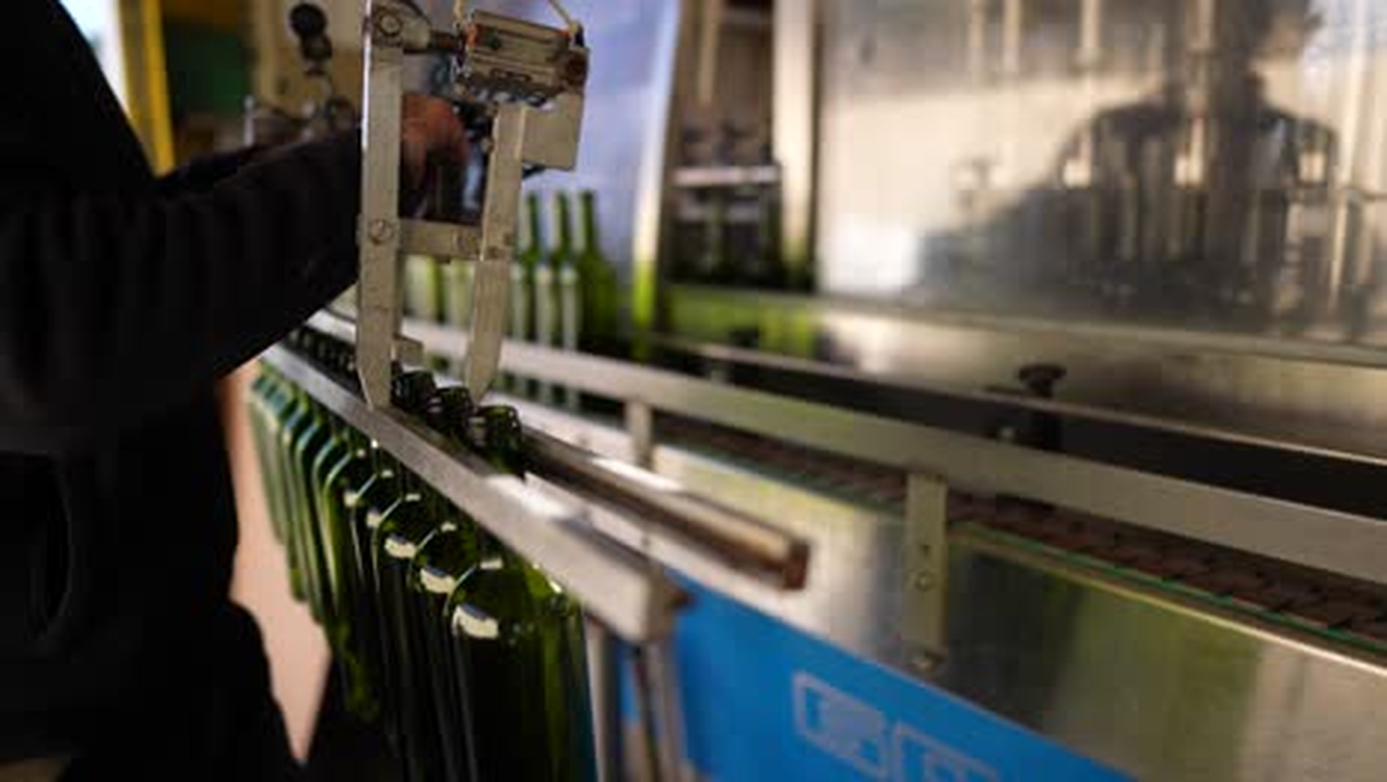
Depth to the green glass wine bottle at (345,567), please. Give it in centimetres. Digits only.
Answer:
111.8
